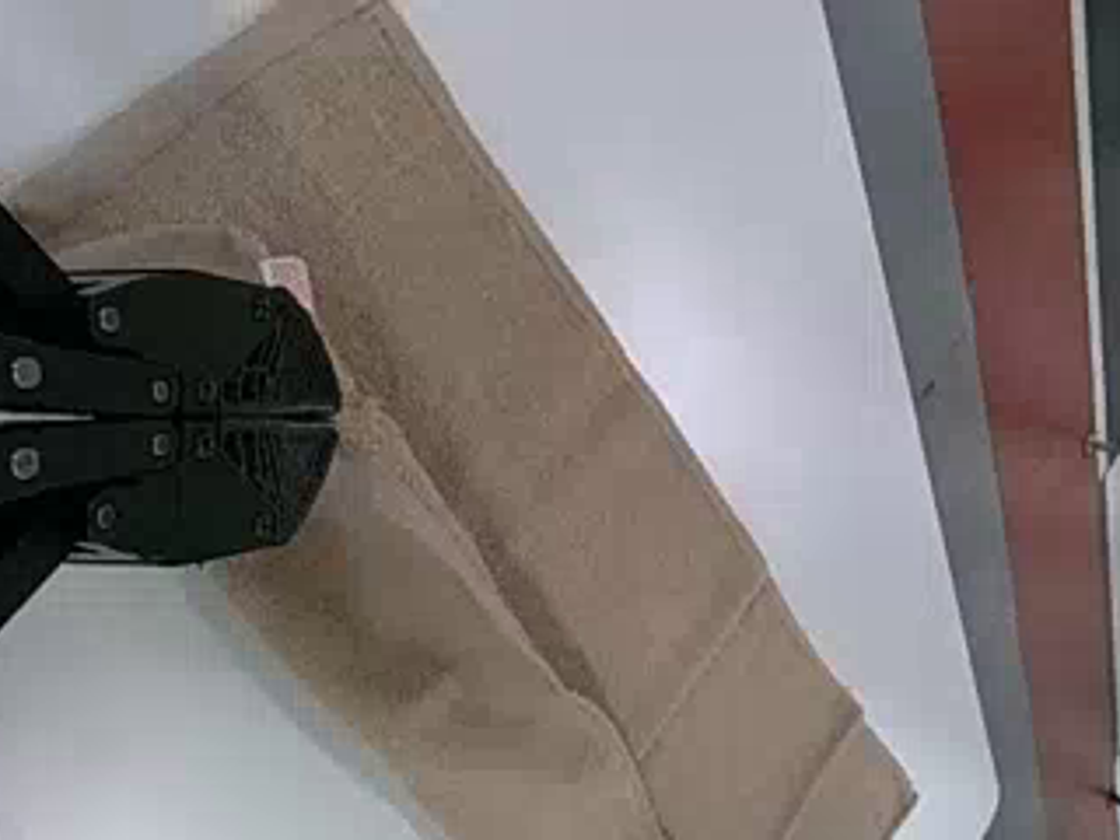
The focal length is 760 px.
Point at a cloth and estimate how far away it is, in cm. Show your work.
Location: (516, 603)
Endpoints: (263, 636), (640, 382)
Size in pixels = √((640 - 263)² + (636 - 382)²) = 455 px
True size ≈ 21.0 cm
Depth = focal length × true size / size in pixels = 760 × 21.0 / 455 = 35.1 cm
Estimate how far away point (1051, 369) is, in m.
2.791
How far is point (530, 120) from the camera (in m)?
0.332
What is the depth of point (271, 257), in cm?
27.1
